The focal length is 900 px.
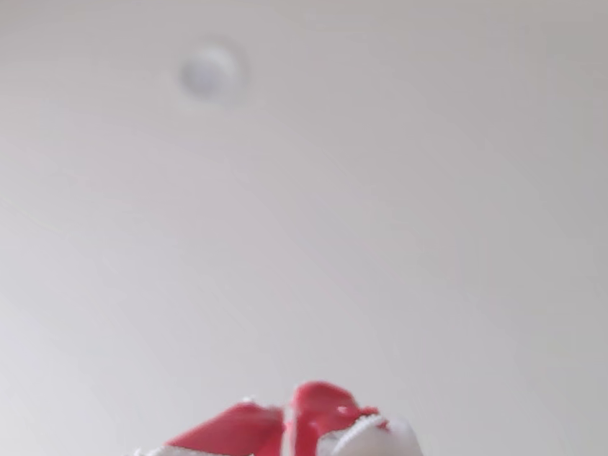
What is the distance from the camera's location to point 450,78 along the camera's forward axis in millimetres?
635

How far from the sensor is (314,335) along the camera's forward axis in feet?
1.946

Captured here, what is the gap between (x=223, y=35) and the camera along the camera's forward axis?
63.0 centimetres

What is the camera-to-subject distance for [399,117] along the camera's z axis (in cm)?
62.6

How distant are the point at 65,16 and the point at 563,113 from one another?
37.8 cm

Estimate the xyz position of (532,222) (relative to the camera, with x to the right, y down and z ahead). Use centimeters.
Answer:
(16.5, -0.4, 61.8)

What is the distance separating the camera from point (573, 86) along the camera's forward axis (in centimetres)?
64.2

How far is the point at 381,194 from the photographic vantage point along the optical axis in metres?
0.614

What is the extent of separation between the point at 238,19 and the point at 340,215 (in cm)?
16.1

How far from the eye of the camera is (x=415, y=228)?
61.1 centimetres

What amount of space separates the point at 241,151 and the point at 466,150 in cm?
16.0

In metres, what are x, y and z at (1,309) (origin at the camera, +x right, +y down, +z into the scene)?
(-0.206, 0.056, 0.581)

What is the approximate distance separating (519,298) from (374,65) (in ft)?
0.644

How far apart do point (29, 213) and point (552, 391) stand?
15.27 inches

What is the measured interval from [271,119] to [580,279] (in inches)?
9.86

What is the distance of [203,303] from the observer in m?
0.592

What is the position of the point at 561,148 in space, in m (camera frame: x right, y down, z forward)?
(0.193, -0.058, 0.631)

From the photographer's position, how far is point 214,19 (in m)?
0.632
